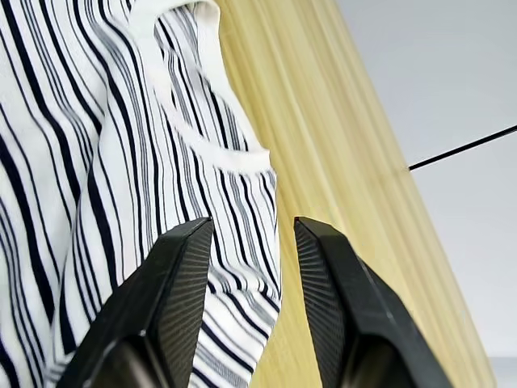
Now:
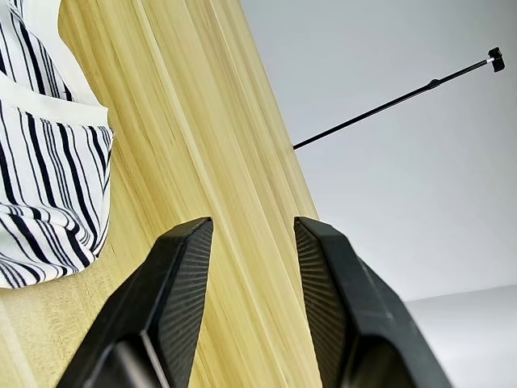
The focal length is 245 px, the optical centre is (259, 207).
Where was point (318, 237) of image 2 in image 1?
on the gripper
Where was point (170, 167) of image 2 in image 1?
hidden
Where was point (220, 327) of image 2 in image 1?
out of view
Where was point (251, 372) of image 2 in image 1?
out of view
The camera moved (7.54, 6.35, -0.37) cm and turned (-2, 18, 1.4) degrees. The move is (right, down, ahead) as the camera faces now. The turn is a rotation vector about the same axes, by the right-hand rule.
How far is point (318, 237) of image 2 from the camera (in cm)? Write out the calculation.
In image 1: it moves with the camera, so can't triangulate
Depth ≈ 7.2 cm
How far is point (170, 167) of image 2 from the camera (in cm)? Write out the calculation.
In image 1: hidden, so can't triangulate
Depth ≈ 25.3 cm
